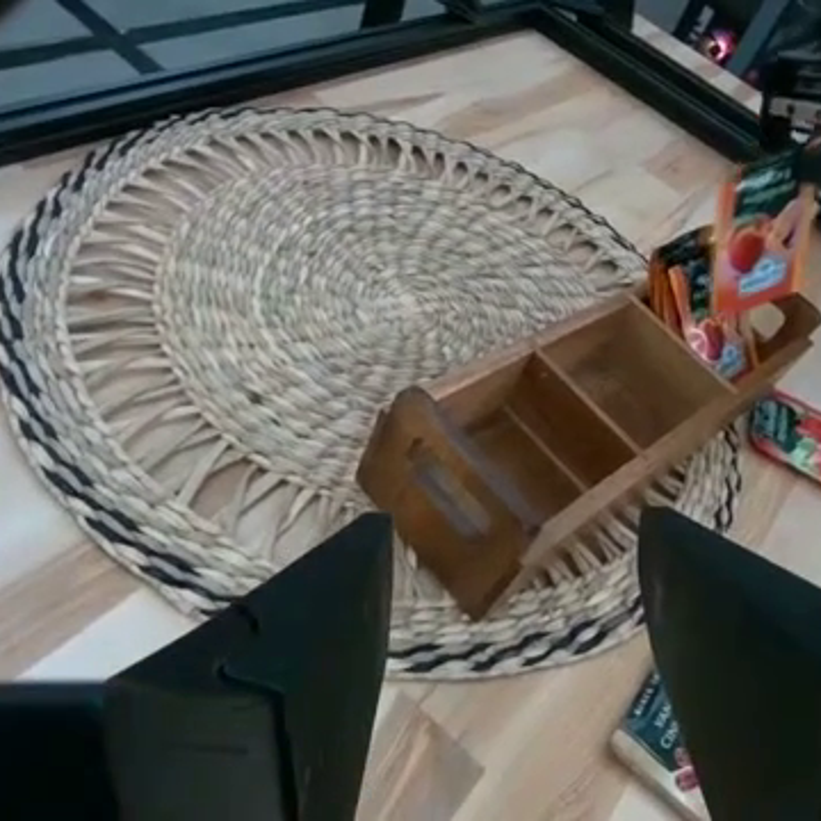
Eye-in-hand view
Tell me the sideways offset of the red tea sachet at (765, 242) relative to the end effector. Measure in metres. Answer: 0.14m right.
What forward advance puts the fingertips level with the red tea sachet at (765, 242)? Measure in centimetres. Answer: 26cm.
